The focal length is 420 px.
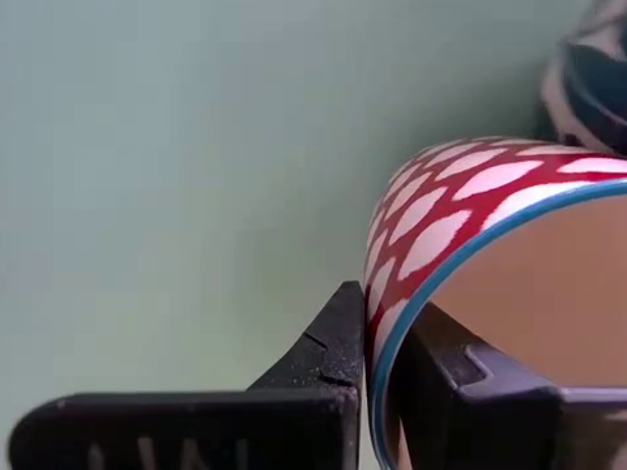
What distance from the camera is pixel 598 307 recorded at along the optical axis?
0.11 m

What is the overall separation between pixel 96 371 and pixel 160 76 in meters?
0.15

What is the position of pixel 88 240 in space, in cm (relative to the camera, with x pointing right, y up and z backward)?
(-10.8, -0.3, -21.3)

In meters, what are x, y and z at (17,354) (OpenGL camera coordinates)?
(-0.150, -0.061, -0.226)

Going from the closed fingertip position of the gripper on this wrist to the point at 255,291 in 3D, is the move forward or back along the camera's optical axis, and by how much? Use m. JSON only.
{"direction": "forward", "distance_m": 0.092}

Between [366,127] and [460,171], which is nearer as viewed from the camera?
[460,171]

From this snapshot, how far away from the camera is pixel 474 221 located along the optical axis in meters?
0.07

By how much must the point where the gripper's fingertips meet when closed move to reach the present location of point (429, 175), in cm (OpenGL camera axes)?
(1.2, 3.5, -0.5)

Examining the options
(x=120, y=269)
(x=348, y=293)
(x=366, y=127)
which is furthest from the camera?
(x=120, y=269)

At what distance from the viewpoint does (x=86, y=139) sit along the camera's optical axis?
208 millimetres

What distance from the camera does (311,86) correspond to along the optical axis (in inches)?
7.38

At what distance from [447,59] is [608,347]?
12.8cm

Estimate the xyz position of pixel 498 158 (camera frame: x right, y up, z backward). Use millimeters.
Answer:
(42, 17, -93)

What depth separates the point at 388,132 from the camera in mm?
183

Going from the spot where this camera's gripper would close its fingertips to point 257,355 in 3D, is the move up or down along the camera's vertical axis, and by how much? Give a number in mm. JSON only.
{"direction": "down", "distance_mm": 38}

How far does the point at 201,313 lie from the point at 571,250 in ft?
0.52

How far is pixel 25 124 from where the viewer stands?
8.40 inches

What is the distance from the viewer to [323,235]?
0.19m

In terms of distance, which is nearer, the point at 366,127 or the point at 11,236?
the point at 366,127

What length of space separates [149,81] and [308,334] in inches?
6.66

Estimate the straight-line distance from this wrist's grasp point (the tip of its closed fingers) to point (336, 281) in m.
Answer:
0.09

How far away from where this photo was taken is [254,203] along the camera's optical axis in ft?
0.65

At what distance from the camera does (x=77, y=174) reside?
8.30 inches

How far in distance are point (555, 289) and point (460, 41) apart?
115 mm

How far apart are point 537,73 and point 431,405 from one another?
15.9 centimetres

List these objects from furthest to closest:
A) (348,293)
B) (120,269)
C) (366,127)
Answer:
(120,269) > (366,127) > (348,293)

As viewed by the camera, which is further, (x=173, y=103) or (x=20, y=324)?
(x=20, y=324)
